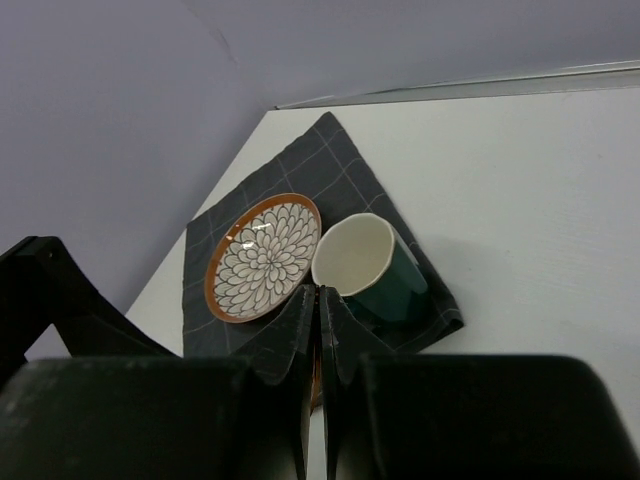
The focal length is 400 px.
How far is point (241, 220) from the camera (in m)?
0.624
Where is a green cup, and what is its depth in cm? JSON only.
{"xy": [365, 262], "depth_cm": 34.4}
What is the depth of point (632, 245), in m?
0.321
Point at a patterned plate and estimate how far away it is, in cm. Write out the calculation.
Location: (262, 255)
Edge pixels: (214, 315), (311, 201)
Span in the image = √((311 − 214)² + (315 − 201)²) = 150 px
Physical span ≈ 20.5 cm
Distance = focal length × physical span ÷ span in the image = 400 × 20.5 ÷ 150 = 54.7 cm
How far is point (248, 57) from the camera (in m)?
0.796
